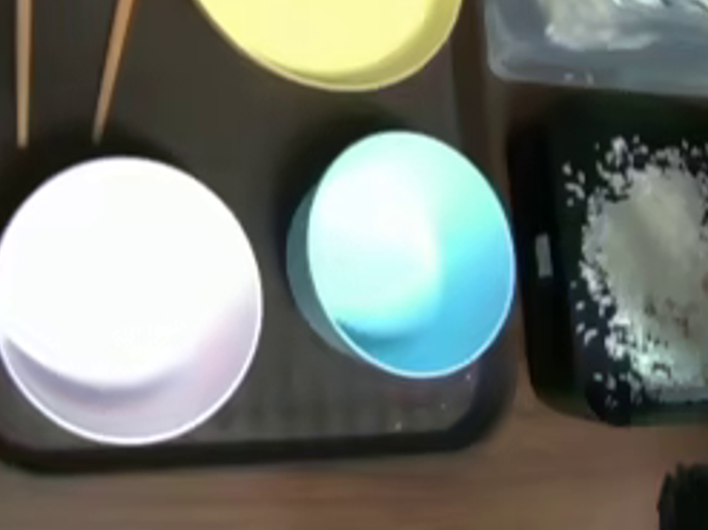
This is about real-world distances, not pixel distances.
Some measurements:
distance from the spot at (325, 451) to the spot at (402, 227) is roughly 0.123 m
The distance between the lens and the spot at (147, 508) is 0.427 m.
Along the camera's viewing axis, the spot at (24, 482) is 0.398 m out.
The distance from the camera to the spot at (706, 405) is 0.610 m.
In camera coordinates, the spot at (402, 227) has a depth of 0.506 m.
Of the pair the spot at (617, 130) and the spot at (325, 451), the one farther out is the spot at (617, 130).
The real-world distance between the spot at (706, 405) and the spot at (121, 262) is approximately 0.378 m.
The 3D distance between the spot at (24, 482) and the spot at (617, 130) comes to 0.418 m.
